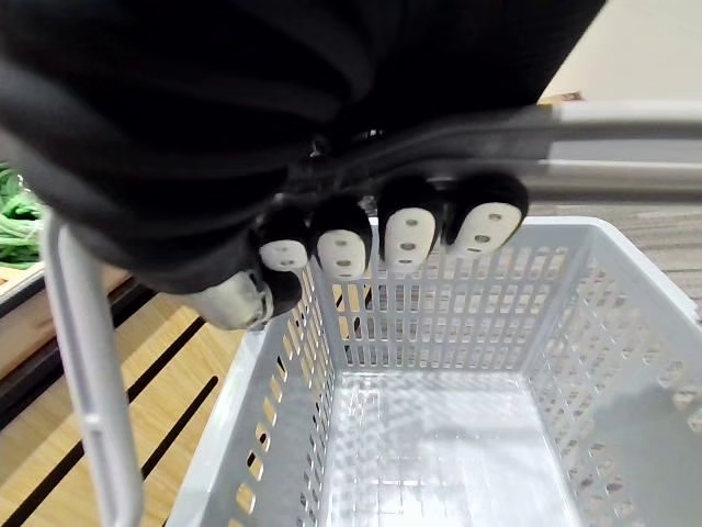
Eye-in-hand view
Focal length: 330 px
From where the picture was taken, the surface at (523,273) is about 0.30 meters away.
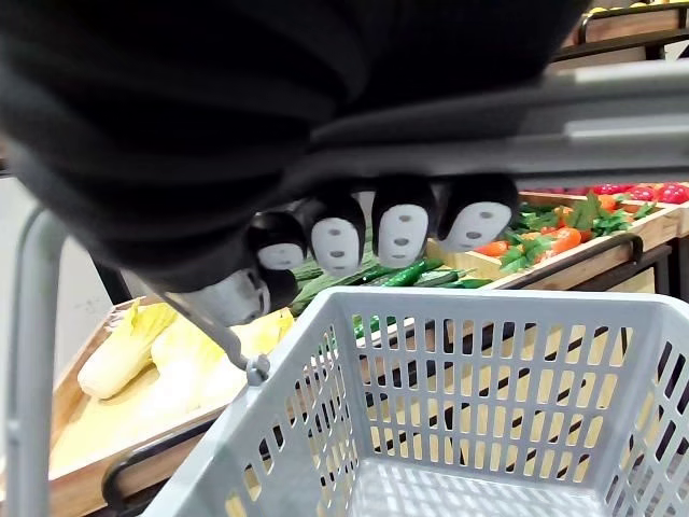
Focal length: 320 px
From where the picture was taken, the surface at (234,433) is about 0.17 meters away.
